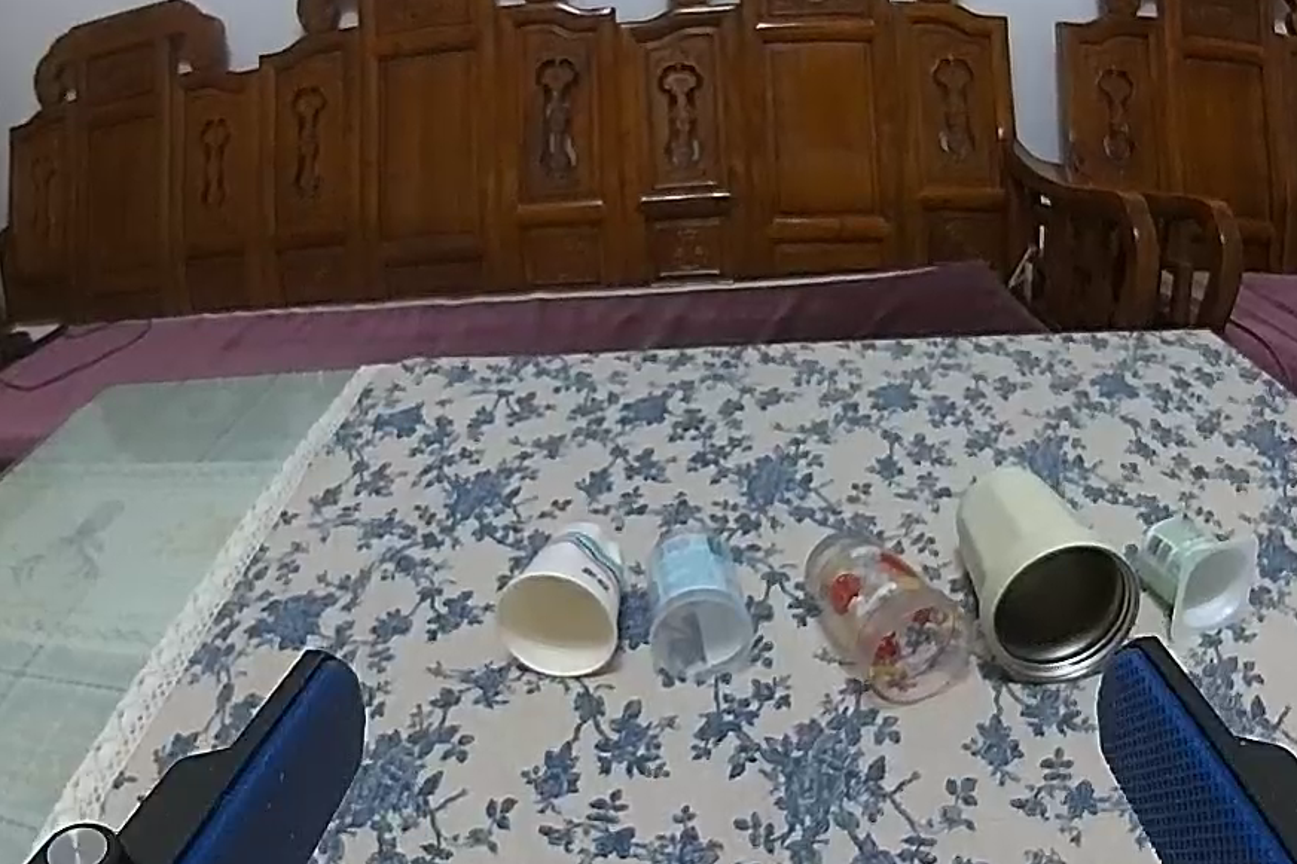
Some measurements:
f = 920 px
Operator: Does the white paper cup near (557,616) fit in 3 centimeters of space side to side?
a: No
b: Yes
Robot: a
